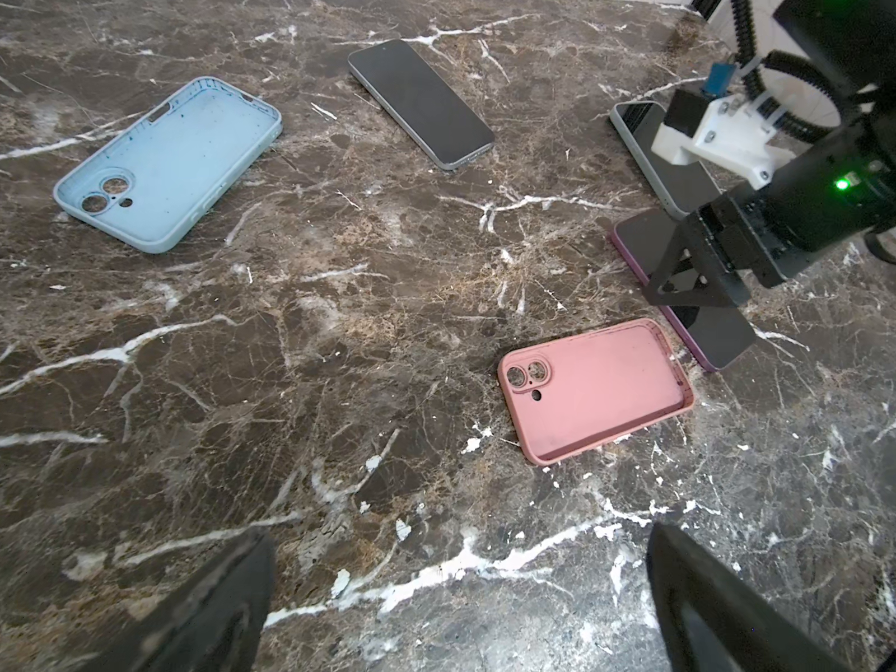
The arm sets a ruler down so it separates the purple phone @ (718, 334) from the dark phone @ (389, 68). Which side of the ruler is the purple phone @ (718, 334) on in the image, left or right?
(A) right
(B) left
Answer: A
If a gripper meant to grasp the rightmost of the dark phone @ (389, 68) or the purple phone @ (718, 334) in the image slipped onto the other one, which did it end up grasping?
(A) the purple phone
(B) the dark phone
Answer: B
With sorted(objs, key=lambda o: -o.x), would the blue case @ (143, 190) appear before or after a detection at the image's centre column?
(A) after
(B) before
Answer: A
After a quarter turn clockwise of the image, which of the purple phone @ (718, 334) or the dark phone @ (389, 68) lies closer to the right edge?
(A) the dark phone
(B) the purple phone
Answer: A
